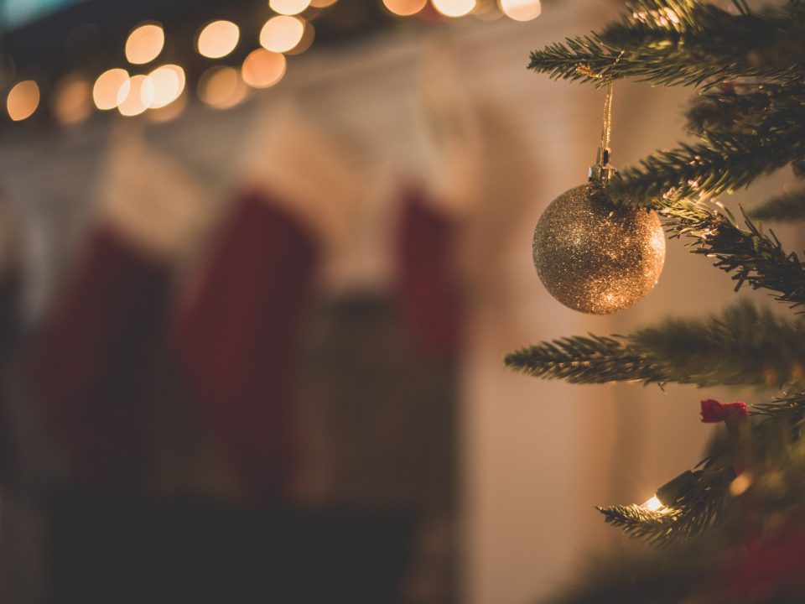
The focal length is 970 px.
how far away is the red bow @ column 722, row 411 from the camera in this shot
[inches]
16.4 in
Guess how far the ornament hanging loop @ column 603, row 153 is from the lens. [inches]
18.4 in
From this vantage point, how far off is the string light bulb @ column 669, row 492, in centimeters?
44.1 cm
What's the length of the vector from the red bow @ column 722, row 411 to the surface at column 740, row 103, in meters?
0.164 m
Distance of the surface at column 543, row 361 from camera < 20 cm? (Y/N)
N
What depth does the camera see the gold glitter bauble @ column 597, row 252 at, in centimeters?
44.9 cm
